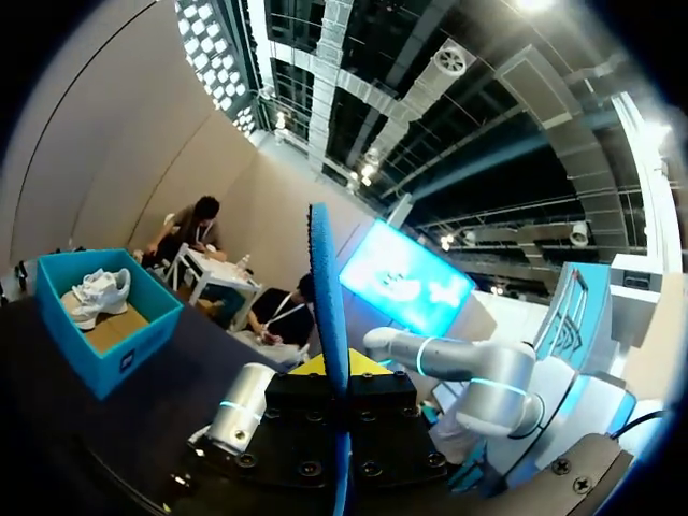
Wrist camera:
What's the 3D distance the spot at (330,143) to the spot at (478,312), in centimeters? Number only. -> 675.1
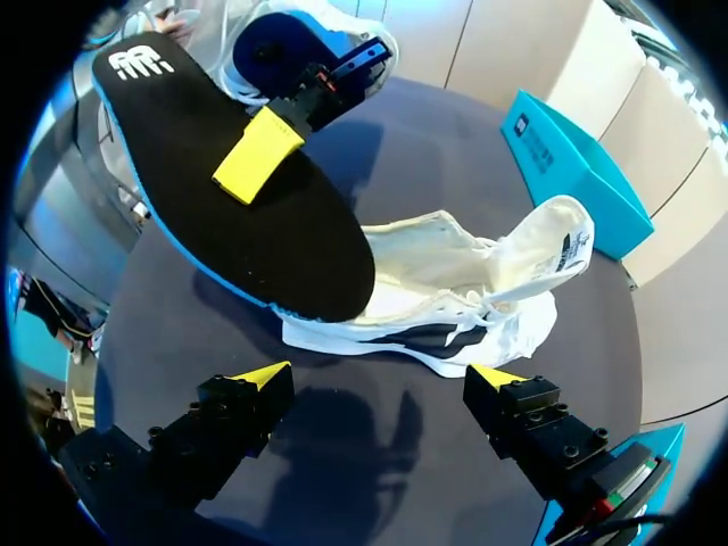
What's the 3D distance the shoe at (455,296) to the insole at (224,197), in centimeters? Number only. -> 12.4
